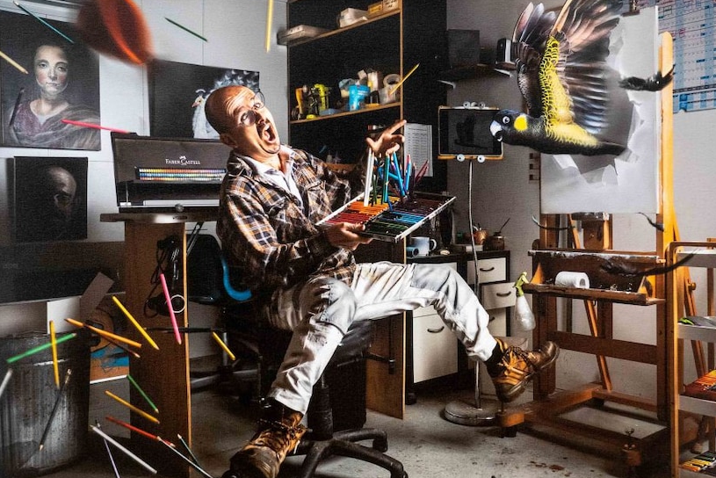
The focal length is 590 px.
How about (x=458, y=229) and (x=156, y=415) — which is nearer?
(x=156, y=415)

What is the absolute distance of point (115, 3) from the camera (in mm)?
2308

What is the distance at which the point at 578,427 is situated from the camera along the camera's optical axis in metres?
2.13

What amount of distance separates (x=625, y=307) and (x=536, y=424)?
65 centimetres

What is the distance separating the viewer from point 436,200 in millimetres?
1829

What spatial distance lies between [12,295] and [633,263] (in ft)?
8.63

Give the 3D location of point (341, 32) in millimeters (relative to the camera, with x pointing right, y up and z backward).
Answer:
(-93, 1157, -3333)

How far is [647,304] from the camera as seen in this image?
192 cm

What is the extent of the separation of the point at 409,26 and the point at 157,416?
81.7 inches

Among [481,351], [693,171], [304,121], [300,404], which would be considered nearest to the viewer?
[300,404]

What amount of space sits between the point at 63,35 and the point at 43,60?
50 centimetres

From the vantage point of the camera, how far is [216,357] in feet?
11.4

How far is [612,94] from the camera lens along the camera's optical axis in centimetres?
205

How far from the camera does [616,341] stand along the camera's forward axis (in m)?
2.21

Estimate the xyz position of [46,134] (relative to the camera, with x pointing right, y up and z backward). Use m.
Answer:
(-1.55, 0.52, -2.95)

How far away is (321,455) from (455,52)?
75.6 inches

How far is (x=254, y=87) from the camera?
3.60 m

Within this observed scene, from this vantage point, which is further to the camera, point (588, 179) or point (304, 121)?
point (304, 121)

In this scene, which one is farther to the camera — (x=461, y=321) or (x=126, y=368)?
(x=126, y=368)

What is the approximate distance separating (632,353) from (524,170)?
102 cm

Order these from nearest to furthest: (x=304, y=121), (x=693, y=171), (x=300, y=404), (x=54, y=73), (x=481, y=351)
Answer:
(x=300, y=404), (x=481, y=351), (x=693, y=171), (x=54, y=73), (x=304, y=121)

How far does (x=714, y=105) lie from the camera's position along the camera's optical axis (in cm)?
216

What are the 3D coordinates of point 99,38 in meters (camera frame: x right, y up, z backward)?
(-1.06, 0.82, -2.43)
